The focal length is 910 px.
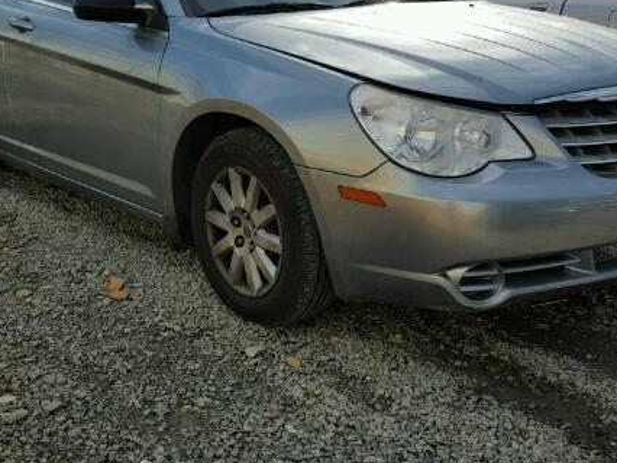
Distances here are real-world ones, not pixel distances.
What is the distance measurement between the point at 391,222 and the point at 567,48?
1.02m

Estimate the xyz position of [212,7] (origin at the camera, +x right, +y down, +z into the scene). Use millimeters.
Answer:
(-394, -915, 3670)

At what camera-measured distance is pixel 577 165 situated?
2.91 metres

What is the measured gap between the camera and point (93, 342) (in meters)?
3.37

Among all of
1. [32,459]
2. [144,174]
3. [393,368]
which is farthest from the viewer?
[144,174]

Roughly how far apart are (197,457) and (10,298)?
144cm

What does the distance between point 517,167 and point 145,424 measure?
1.42 metres

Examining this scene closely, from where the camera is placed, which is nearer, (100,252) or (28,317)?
(28,317)

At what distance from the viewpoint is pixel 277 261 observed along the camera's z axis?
3.33 m

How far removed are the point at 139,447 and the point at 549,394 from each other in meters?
1.33

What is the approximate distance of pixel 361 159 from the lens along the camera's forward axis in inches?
115

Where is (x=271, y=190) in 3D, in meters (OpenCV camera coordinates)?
(-0.13, -0.15, 3.19)

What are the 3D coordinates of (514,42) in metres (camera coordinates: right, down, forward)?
(0.76, -0.70, 3.33)

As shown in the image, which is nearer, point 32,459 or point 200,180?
point 32,459

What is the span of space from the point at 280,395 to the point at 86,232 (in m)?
1.90

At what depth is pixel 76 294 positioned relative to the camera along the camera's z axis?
380 cm

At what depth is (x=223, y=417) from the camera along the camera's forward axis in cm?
288

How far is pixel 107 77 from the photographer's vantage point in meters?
3.88

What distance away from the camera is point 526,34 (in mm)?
3482

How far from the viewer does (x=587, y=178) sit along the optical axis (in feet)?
9.50

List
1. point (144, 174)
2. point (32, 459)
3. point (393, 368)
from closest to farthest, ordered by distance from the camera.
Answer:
point (32, 459)
point (393, 368)
point (144, 174)

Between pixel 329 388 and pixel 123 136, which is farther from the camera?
pixel 123 136

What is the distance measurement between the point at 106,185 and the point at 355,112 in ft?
5.11
